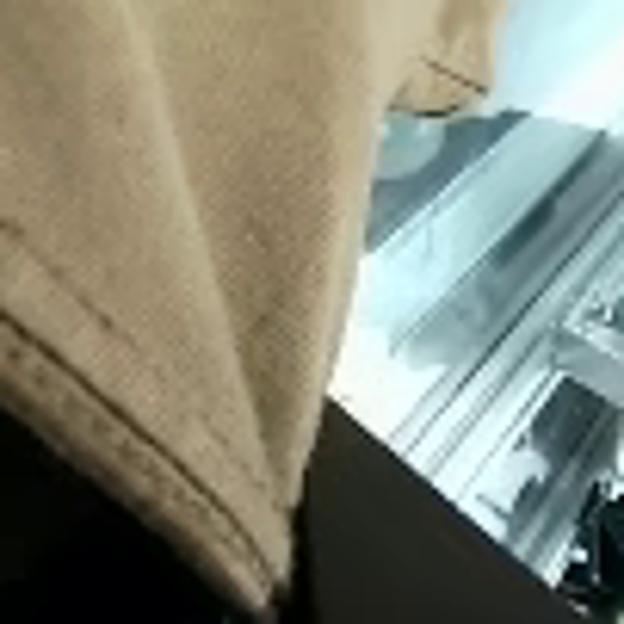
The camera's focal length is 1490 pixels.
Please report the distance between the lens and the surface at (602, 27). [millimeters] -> 563
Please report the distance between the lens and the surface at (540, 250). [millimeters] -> 554
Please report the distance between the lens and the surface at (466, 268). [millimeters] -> 477
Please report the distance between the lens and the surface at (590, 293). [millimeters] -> 573
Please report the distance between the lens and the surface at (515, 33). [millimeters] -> 486
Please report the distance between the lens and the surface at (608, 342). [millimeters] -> 543
